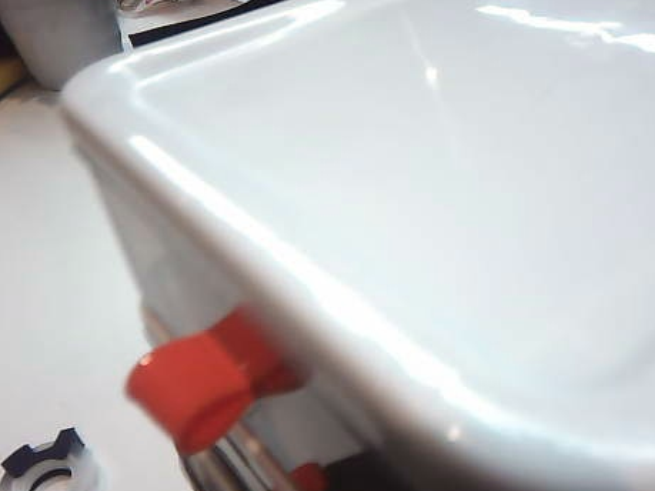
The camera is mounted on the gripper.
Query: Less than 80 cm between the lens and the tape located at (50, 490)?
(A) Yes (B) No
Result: A
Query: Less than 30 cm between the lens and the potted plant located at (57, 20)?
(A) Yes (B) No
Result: B
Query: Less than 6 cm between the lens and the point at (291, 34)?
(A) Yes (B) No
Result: B
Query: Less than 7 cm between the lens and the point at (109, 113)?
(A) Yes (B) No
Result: B
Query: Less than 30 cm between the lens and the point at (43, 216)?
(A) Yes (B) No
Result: B
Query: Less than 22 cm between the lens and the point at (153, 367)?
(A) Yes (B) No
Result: A
